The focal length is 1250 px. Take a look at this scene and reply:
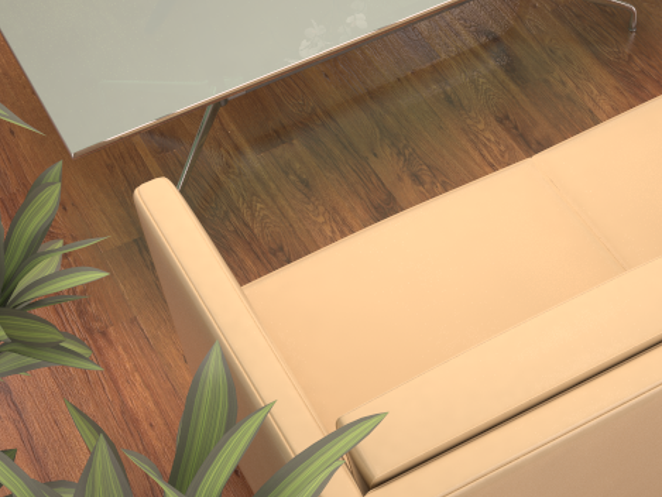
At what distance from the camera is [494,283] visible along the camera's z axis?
2.60 m

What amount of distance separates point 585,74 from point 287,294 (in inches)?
54.5

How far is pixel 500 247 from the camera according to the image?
8.73 ft

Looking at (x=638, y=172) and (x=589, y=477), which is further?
(x=638, y=172)

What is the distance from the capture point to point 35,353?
1743 mm

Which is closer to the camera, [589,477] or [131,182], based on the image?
[589,477]

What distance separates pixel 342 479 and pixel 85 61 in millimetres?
1410

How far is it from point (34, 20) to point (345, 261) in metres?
0.98

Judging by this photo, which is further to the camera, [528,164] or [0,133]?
[0,133]

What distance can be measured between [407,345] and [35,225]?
40.9 inches

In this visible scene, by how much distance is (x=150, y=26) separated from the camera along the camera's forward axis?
3001 millimetres

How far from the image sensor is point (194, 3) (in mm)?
3040

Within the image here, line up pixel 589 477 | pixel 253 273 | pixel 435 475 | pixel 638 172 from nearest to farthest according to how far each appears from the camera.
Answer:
pixel 435 475
pixel 589 477
pixel 638 172
pixel 253 273

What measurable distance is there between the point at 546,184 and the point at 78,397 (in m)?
1.22

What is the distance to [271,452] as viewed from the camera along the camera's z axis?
6.72ft

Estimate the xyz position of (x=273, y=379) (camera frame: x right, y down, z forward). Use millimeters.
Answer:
(-95, 214, 2044)

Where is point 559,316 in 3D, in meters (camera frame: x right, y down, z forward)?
(0.37, 0.11, 2.02)

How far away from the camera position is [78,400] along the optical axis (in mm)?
3023

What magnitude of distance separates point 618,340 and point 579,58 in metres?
1.79

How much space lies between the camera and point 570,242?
2.67 meters

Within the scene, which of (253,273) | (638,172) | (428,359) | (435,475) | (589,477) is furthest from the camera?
(253,273)

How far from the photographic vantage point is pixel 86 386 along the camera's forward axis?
3.05 metres

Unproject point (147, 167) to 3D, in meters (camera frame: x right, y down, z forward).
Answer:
(-0.50, -0.22, 3.50)
